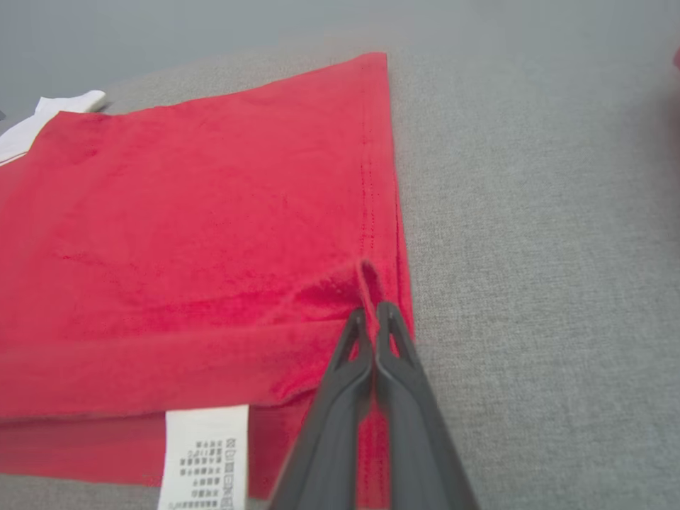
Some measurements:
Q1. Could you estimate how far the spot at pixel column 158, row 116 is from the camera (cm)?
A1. Maybe 27.9 cm.

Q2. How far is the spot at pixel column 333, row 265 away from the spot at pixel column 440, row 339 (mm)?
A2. Close to 58 mm.

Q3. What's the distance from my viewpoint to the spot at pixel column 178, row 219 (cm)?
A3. That's 20.8 cm.

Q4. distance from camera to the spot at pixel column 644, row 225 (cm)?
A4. Approximately 14.2 cm.

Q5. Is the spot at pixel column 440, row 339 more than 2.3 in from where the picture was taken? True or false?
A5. true

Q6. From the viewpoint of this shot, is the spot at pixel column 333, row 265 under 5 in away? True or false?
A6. false

